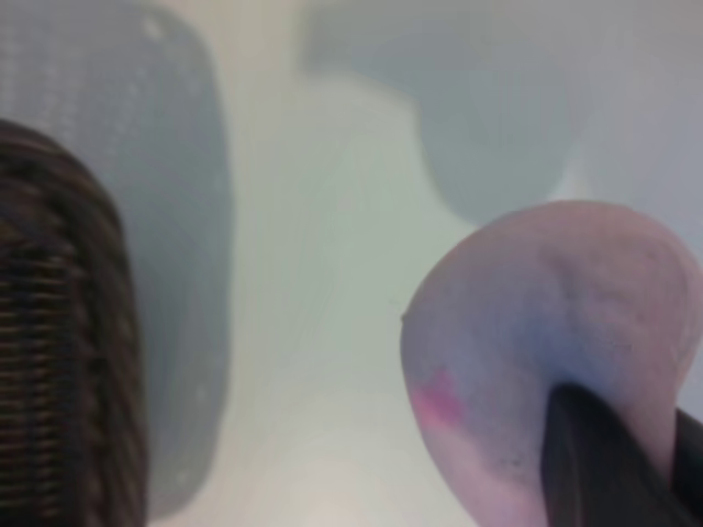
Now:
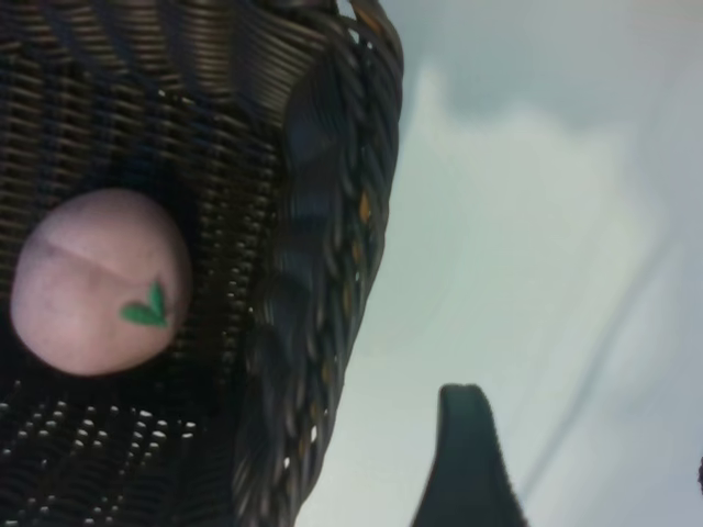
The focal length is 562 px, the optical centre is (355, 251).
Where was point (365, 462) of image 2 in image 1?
out of view
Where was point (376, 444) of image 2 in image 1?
out of view
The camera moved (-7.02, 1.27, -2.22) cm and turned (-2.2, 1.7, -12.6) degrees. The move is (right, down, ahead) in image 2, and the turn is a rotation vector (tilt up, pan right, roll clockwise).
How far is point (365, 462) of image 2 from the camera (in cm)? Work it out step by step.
In image 1: out of view, so can't triangulate
Depth ≈ 27.6 cm
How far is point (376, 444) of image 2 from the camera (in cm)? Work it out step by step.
In image 1: out of view, so can't triangulate
Depth ≈ 27.5 cm
